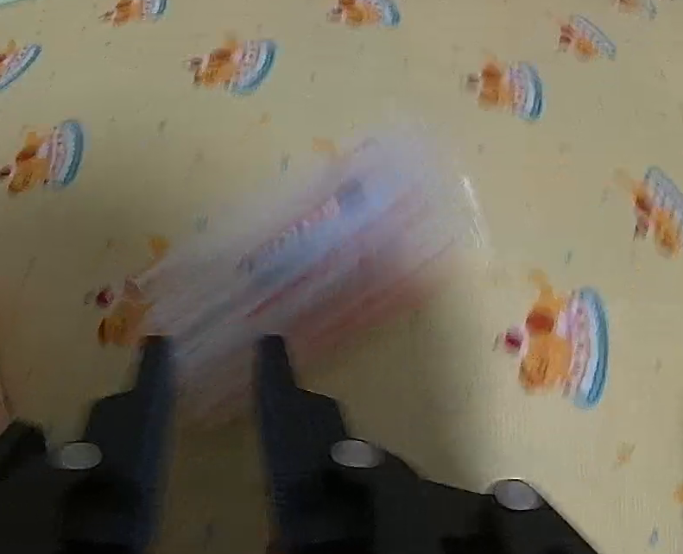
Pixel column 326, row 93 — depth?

Approx. 20.1 cm.

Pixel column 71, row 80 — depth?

Approx. 20.0 cm.

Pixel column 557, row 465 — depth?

Approx. 12.9 cm.

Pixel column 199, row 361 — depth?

Approx. 13.7 cm.

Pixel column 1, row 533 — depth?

Approx. 5.7 cm.

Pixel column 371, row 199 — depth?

Approx. 17.2 cm.

